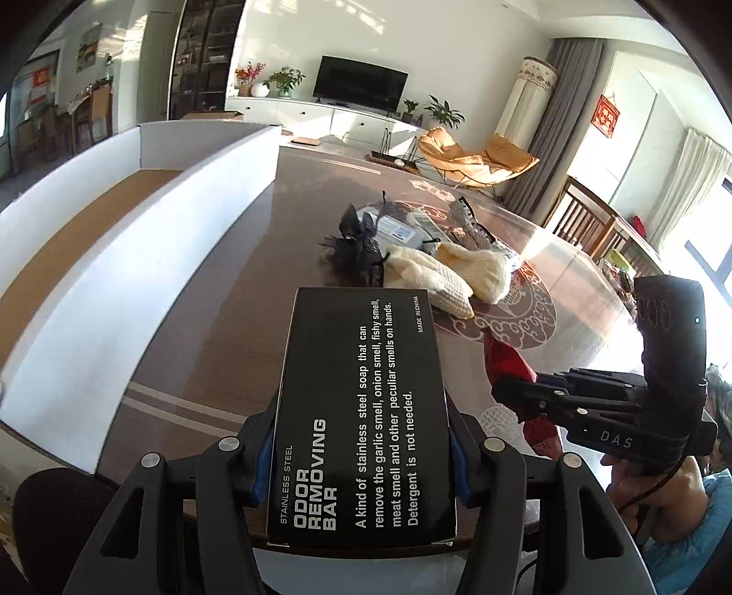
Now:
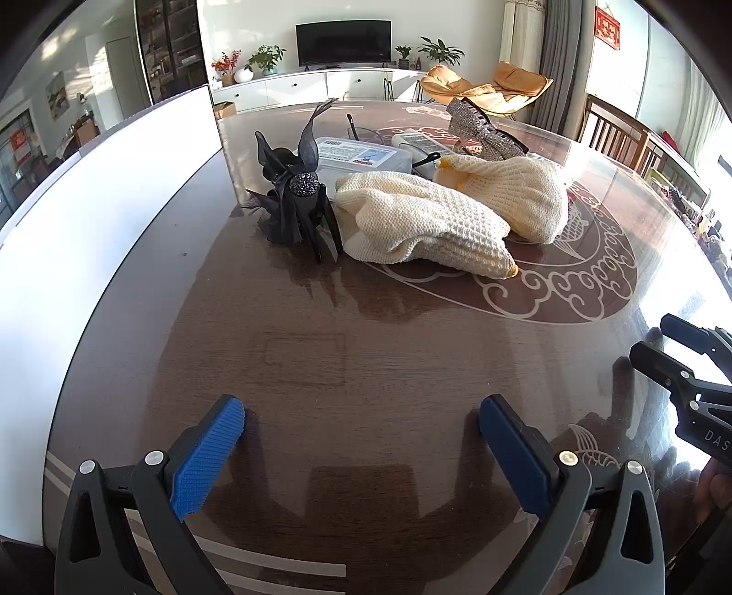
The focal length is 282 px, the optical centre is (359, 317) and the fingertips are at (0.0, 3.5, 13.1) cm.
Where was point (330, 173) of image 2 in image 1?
[381, 240]
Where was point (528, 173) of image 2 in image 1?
[489, 262]
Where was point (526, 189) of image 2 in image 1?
[486, 271]
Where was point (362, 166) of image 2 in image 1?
[397, 239]
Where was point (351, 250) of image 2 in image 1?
[388, 287]
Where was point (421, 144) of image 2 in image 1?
[426, 225]
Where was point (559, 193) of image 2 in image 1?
[505, 275]
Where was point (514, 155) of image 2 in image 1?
[484, 246]
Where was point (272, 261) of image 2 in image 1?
[327, 281]
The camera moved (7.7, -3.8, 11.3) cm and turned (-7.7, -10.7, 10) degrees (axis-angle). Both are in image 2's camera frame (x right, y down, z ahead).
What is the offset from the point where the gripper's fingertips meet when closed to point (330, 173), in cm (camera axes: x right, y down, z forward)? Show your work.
In image 1: (381, 240)
Lens distortion: large, but it has little effect on this depth
With the camera's turn undone = (381, 240) rotated by (7.7, 10.7, -10) degrees = (419, 187)
Shift in x = 419 - 330 = 89 px
Pixels from centre = 419 - 359 = 60 px
Depth = (focal length * move right - pixels from centre * move ahead) / shift = (282 * 7.7 - 60 * 11.3) / 89 = (2171.4 - 678) / 89 = 1493.4 / 89 = 16.8 cm
Right of the camera ≈ -1.9 cm
Down from the camera ≈ -9.5 cm
From the fingertips = (right, down, depth) - fingertips = (-1.9, -9.5, 16.8) - (0.0, 3.5, 13.1) = (-1.9, -13.0, 3.7) cm
Between the fingers? no
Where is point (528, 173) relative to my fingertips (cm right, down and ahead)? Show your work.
In image 1: (489, 262)
Lens distortion: too large to triangulate
Depth ≈ 14.0 cm
Right of the camera ≈ 10.9 cm
Down from the camera ≈ -9.3 cm
From the fingertips = (right, down, depth) - fingertips = (10.9, -9.3, 14.0) - (0.0, 3.5, 13.1) = (10.9, -12.8, 0.9) cm
Between the fingers? no
